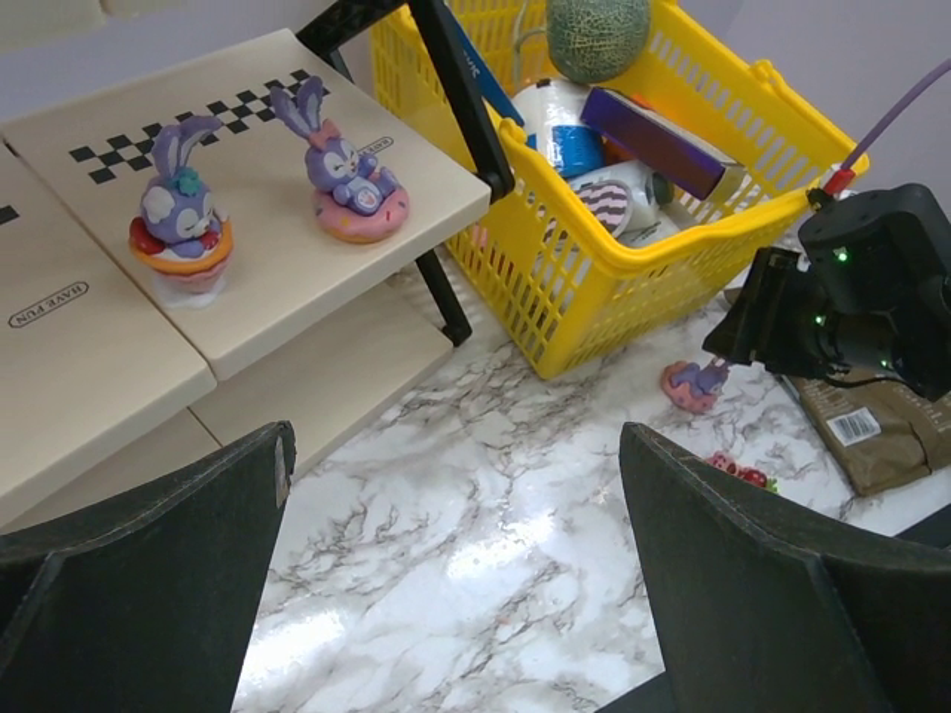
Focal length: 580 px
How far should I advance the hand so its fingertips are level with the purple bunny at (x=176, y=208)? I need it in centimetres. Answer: 15.3 centimeters
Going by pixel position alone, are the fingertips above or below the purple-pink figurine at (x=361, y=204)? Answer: below
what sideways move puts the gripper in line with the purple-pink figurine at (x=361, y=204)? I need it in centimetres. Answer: left: 6.5 centimeters
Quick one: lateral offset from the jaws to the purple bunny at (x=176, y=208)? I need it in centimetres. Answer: left: 13.8 centimeters
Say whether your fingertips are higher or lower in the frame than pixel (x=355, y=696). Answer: higher
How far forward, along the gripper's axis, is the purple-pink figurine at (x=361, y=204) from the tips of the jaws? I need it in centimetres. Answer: 22.1 centimeters
